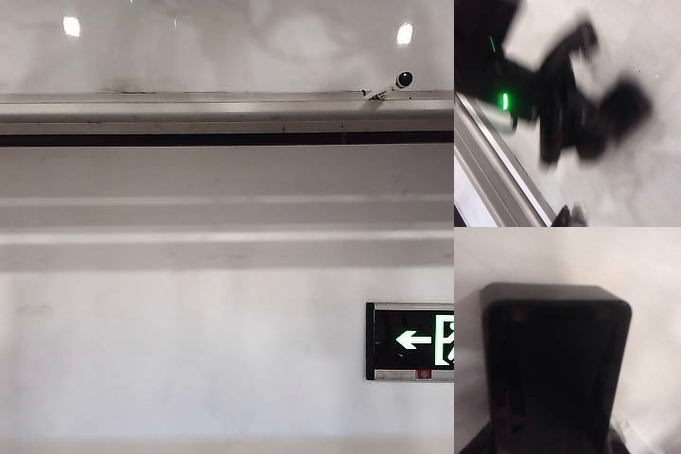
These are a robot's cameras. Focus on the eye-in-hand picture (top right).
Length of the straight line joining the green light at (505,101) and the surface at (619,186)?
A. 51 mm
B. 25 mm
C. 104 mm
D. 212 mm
D.

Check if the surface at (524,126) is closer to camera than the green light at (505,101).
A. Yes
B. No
B.

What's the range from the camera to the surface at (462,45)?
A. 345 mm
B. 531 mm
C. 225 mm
C.

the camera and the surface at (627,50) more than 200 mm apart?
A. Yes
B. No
A.

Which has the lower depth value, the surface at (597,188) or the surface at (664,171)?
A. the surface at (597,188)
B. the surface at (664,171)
B.

